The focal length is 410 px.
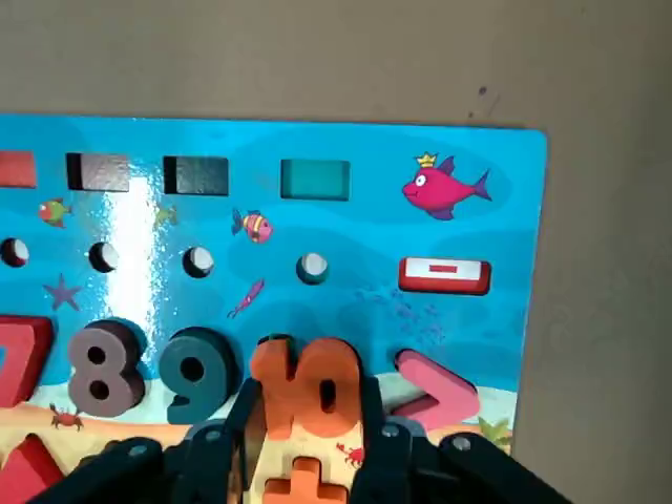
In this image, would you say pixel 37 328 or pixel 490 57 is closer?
pixel 490 57

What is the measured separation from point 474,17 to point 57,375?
21.4cm

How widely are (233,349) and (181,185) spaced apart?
67 mm

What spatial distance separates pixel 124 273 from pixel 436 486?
134mm

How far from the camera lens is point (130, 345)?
0.160 m

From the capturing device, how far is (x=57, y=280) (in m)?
0.162

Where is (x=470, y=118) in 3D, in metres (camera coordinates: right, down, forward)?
(0.047, -0.048, 0.144)

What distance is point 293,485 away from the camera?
6.48 inches

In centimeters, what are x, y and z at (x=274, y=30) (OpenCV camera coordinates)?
(-2.2, -8.0, 14.4)

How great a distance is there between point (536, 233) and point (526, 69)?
57 millimetres

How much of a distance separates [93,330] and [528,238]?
168mm

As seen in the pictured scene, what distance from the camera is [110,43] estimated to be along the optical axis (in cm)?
14.9

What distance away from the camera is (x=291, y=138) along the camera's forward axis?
0.146m

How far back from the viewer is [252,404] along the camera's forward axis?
0.425 ft

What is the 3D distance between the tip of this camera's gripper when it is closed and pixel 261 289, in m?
0.046

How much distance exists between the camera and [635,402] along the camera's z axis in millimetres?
156

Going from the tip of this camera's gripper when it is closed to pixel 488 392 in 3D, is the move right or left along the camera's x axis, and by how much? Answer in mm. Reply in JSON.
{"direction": "right", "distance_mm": 67}

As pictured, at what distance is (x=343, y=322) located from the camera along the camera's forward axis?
0.156 metres

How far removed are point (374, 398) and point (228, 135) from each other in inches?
4.11

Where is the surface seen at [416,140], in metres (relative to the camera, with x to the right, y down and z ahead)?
(0.028, -0.040, 0.143)

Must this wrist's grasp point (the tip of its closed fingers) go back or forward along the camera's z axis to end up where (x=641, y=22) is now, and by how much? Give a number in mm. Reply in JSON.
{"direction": "back", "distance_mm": 21}

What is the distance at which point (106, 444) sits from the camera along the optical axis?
17.5cm

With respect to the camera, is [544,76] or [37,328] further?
[37,328]

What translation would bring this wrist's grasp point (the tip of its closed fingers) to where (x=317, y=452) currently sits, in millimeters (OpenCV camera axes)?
(0, 27, 11)
